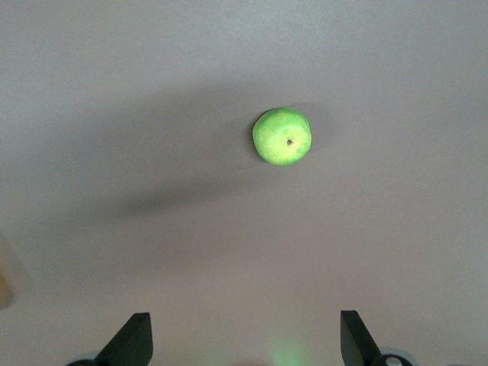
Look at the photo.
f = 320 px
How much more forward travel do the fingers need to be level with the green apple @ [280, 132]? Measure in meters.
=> About 0.267 m, forward only.
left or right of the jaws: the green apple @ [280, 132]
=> Right, I think.
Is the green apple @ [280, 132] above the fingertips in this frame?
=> Yes.
